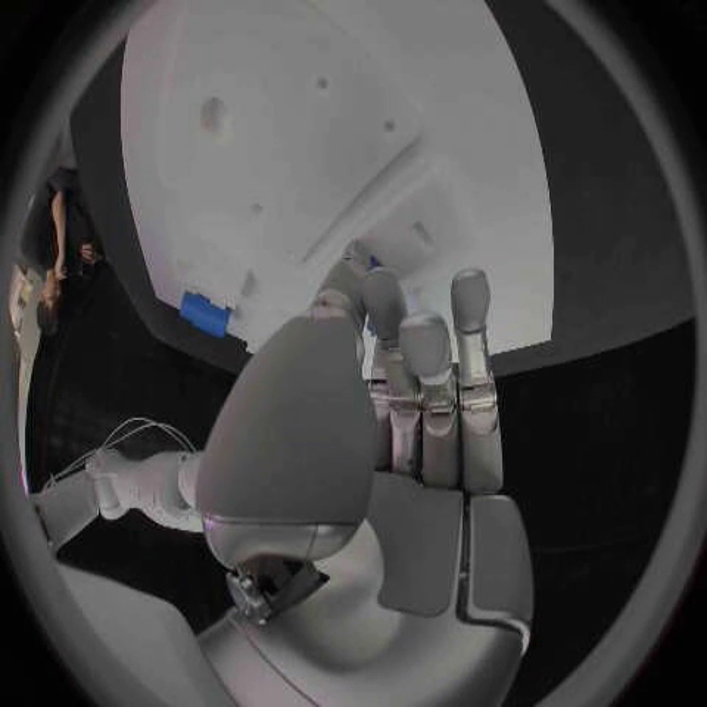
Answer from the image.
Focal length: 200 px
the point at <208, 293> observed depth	16.6 centimetres
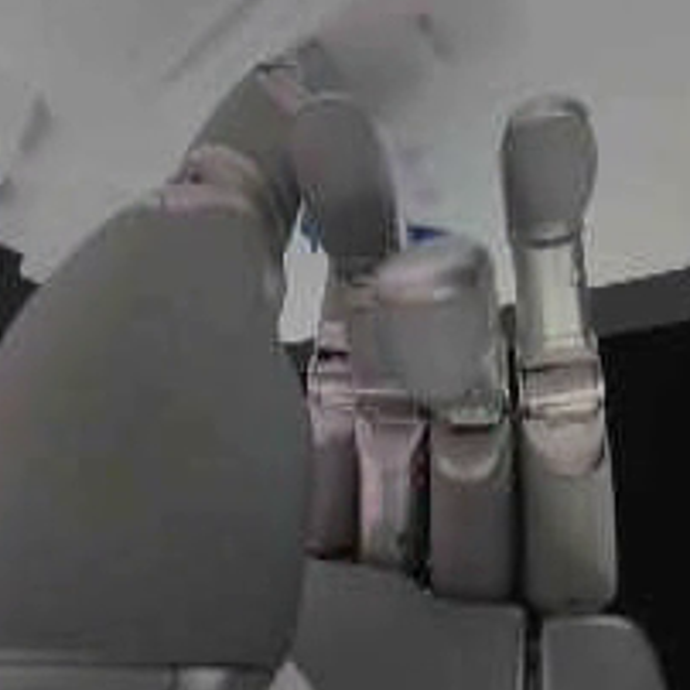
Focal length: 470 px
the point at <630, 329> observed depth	34.2 centimetres
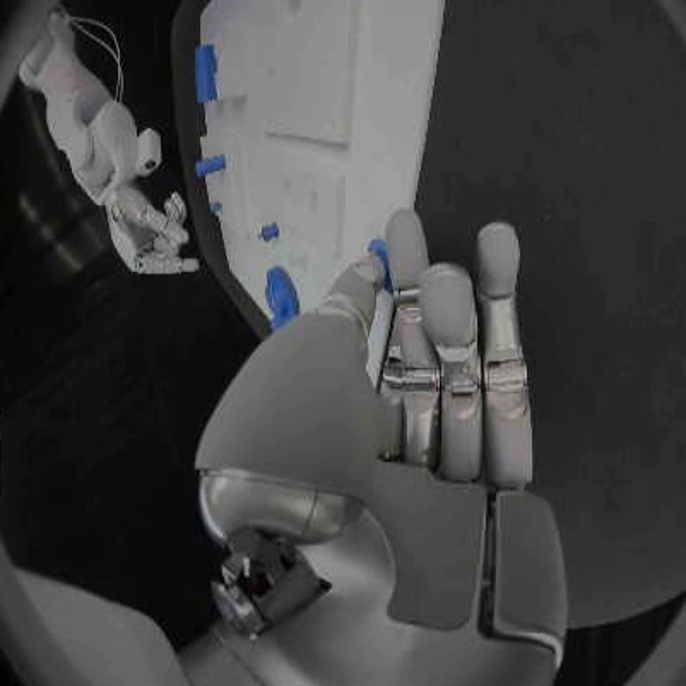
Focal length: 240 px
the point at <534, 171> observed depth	6.6 centimetres
